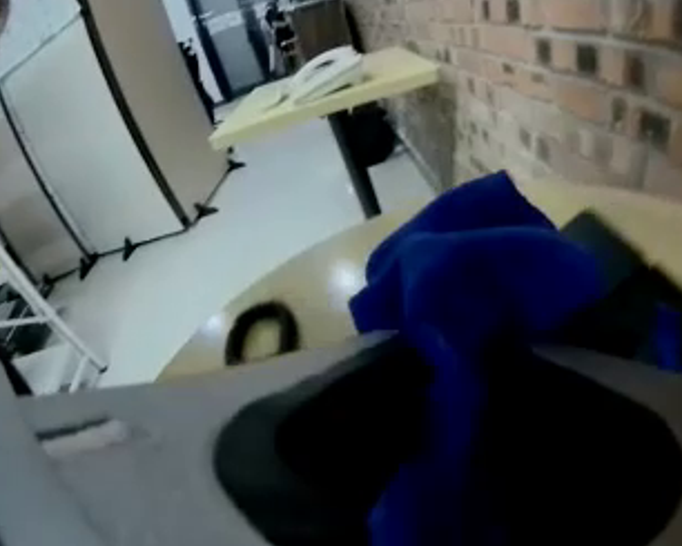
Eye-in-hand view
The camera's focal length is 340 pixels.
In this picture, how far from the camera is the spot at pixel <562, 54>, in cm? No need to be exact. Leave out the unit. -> 32
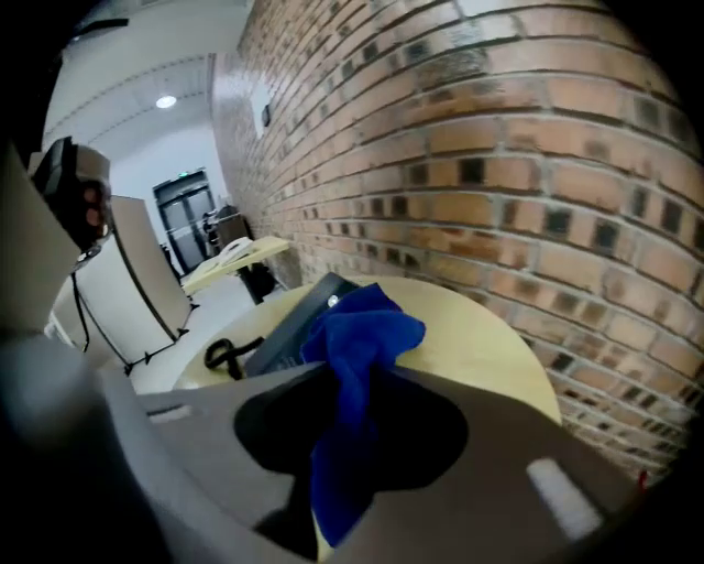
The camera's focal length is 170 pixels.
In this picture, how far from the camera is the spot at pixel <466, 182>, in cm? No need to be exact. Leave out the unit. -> 21
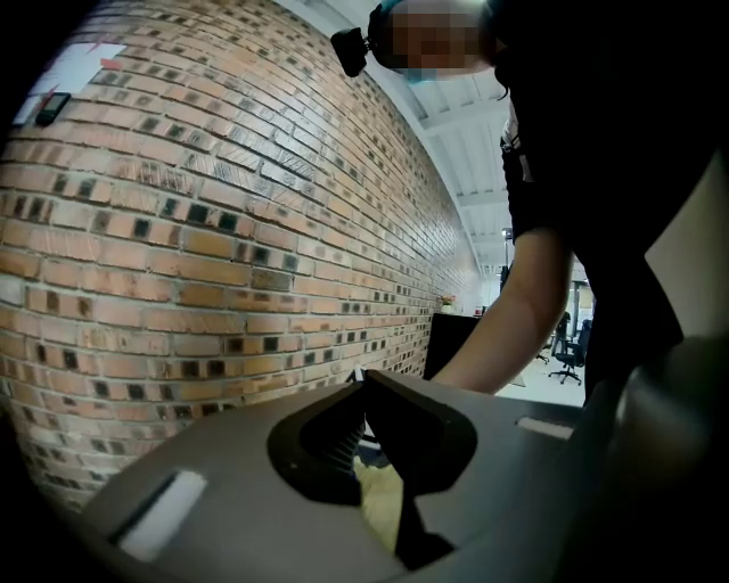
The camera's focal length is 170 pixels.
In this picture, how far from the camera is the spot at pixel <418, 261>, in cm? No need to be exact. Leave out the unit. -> 119
